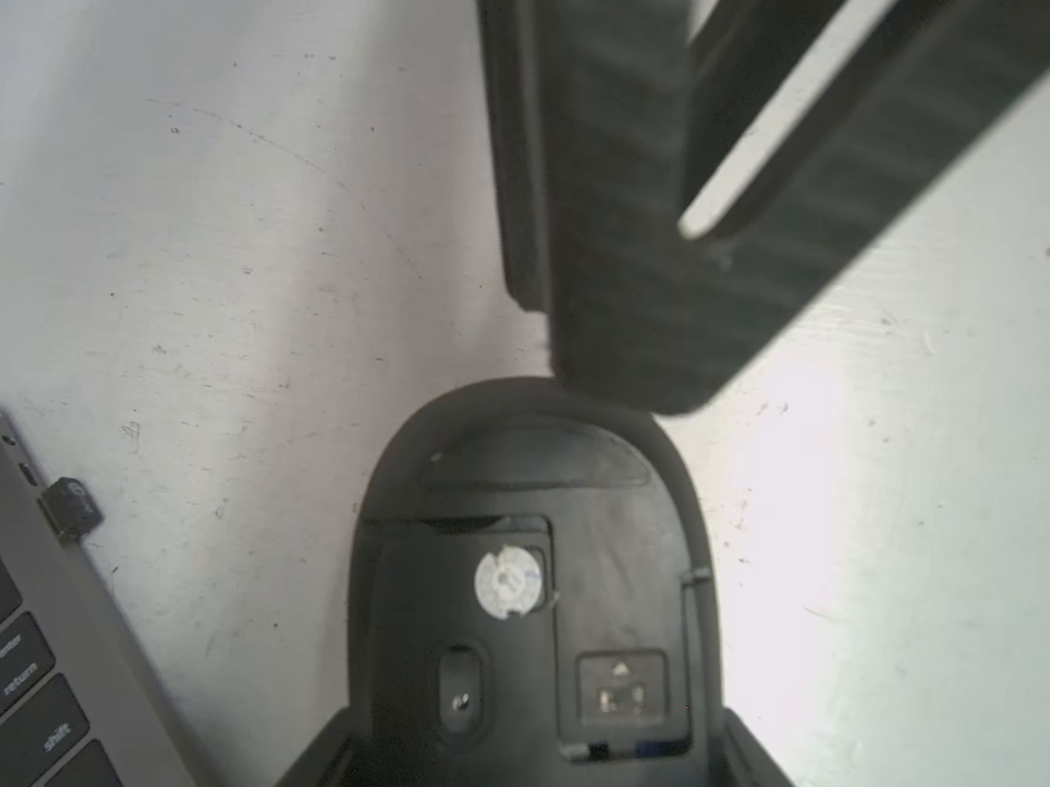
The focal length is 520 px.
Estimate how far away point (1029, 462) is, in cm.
12.6
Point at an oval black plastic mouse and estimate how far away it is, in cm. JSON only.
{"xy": [531, 615], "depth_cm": 8.7}
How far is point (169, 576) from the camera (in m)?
0.140
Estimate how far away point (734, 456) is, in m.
0.133
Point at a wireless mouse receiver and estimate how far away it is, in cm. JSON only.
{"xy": [70, 508], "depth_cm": 14.2}
